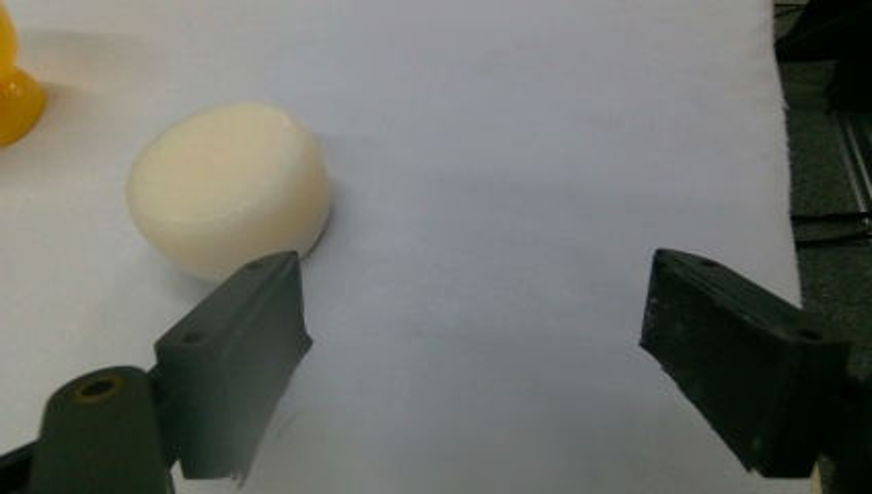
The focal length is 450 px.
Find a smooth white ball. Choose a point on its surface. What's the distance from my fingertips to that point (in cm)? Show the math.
Where the fingertips would meet: pixel (470, 272), depth ≈ 11.2 cm
Smooth white ball: pixel (229, 186), depth ≈ 14.6 cm
Ahead = object depth - fingertip depth = 14.6 - 11.2 = 3.4 cm
Right of the fingertips ≈ -7.6 cm
Down from the fingertips ≈ -2.6 cm
Total distance = √(ahead² + right² + down²) = √(3.4² + (-7.6)² + (-2.6)²) = 8.7 cm
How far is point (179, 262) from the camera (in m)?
0.145
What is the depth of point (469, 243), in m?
0.172
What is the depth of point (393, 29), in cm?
25.5
